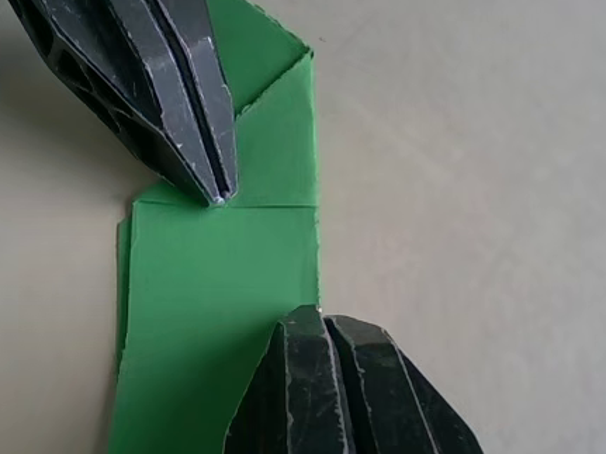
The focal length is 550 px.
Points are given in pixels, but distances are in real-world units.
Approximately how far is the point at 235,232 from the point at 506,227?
5.8 cm

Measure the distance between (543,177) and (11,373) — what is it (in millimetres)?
118

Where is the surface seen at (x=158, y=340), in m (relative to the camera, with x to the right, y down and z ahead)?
(-0.027, 0.021, 0.100)

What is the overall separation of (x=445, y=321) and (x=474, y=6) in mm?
87

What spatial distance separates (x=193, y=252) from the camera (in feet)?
0.356

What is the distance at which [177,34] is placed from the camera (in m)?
0.100

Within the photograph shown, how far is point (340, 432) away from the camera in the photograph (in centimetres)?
6.0

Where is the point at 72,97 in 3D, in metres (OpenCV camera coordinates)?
(-0.050, -0.028, 0.119)

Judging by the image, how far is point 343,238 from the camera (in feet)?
0.379

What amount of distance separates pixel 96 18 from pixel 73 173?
0.106 ft

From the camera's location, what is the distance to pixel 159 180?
0.114 m

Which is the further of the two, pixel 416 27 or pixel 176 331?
pixel 416 27

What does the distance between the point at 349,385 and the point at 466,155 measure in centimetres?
7.6

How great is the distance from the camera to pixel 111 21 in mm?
97

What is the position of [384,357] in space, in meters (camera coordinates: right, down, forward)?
(0.011, 0.018, 0.074)

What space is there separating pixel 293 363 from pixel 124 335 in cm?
4.5

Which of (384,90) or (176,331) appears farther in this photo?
(384,90)

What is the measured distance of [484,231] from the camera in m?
0.120

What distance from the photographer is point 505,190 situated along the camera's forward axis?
0.409 ft

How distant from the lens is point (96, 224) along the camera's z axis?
11.0cm
